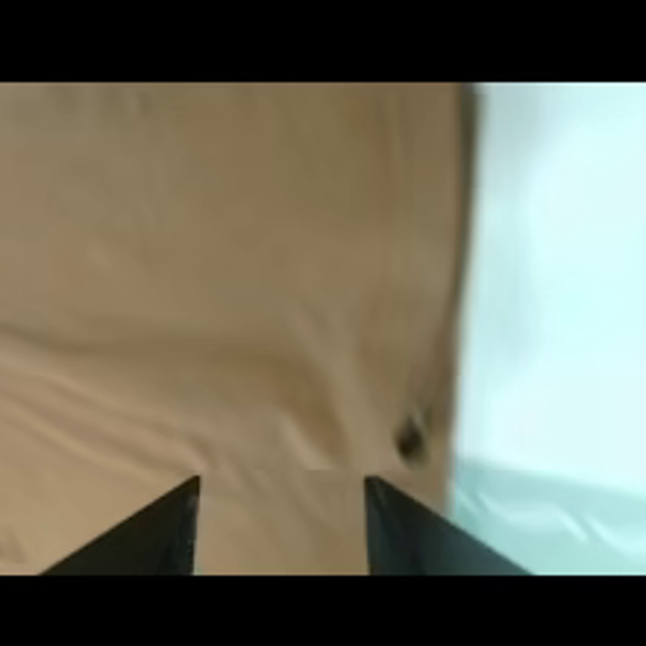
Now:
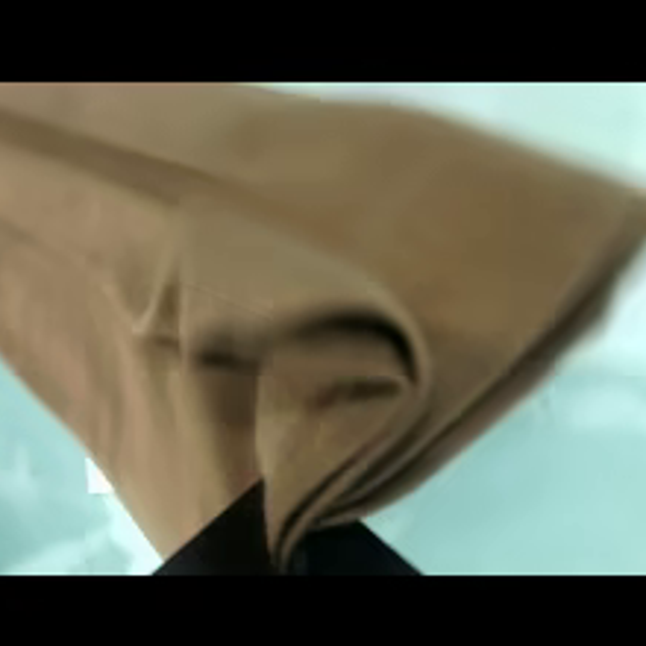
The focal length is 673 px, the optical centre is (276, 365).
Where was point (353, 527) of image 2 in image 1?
on the gripper
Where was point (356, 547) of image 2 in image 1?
on the gripper
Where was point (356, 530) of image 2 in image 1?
on the gripper
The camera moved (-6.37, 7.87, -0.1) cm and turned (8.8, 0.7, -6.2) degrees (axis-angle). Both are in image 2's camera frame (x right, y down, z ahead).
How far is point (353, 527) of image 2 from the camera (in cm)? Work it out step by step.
Same point in image 1: it moves with the camera, so can't triangulate
Depth ≈ 15.4 cm
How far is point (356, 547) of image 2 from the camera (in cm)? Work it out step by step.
Same point in image 1: it moves with the camera, so can't triangulate
Depth ≈ 14.3 cm
